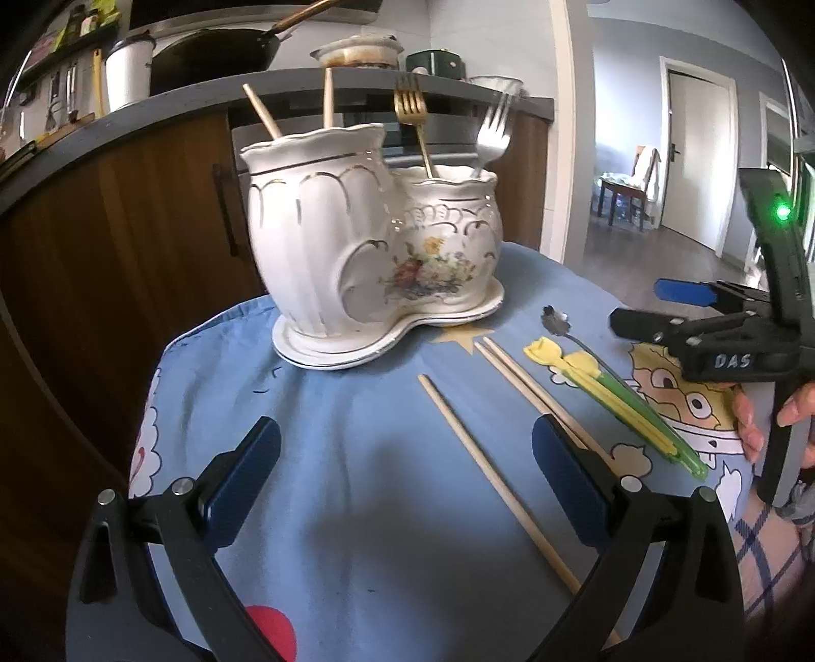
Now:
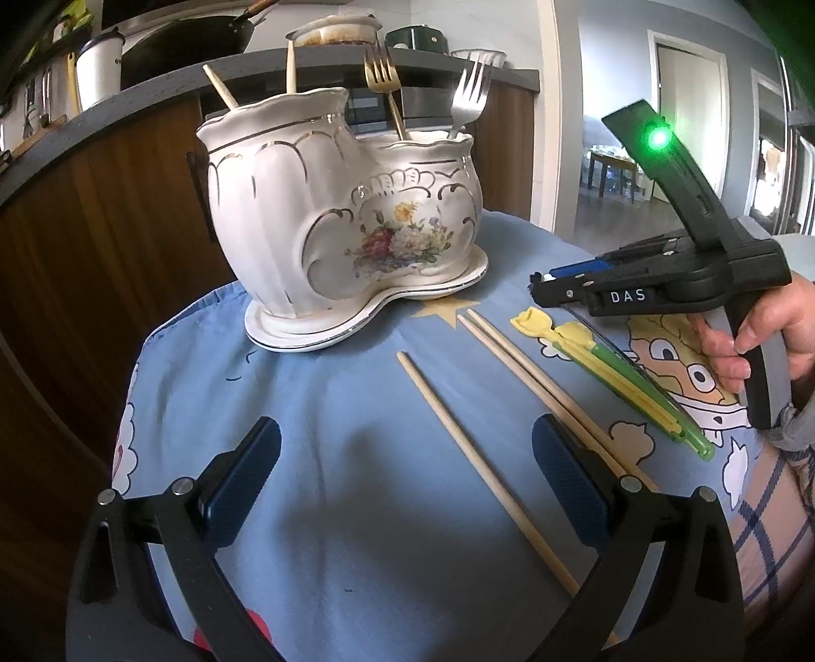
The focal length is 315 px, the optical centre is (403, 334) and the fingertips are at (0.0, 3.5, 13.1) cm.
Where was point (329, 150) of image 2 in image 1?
[369, 184]
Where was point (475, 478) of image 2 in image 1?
[490, 490]
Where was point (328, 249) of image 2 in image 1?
[363, 276]
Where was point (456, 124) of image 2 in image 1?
[479, 160]
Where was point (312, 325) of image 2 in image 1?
[340, 345]
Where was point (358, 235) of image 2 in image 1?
[391, 264]
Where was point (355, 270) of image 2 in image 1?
[385, 297]
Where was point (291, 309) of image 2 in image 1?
[323, 329]
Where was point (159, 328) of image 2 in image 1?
[182, 336]
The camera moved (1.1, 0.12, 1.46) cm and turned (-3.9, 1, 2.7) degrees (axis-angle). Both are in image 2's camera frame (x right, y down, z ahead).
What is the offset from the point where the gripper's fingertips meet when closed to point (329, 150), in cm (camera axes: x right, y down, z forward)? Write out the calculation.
Match in image 1: (369, 184)
Lens distortion: too large to triangulate
Estimated depth ≈ 12.6 cm
Right of the camera ≈ -3.5 cm
Down from the camera ≈ -8.6 cm
Offset = (right, down, depth) − fingertips = (-3.5, -8.6, 12.6) − (0.0, 3.5, 13.1) = (-3.5, -12.1, -0.5) cm
Between the fingers? no
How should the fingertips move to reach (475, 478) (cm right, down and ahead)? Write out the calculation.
Match in image 1: (490, 490)
Lens distortion: too large to triangulate
Estimated depth ≈ 12.5 cm
Right of the camera ≈ 3.2 cm
Down from the camera ≈ 6.3 cm
Offset = (right, down, depth) − fingertips = (3.2, 6.3, 12.5) − (0.0, 3.5, 13.1) = (3.2, 2.8, -0.6) cm
Between the fingers? no
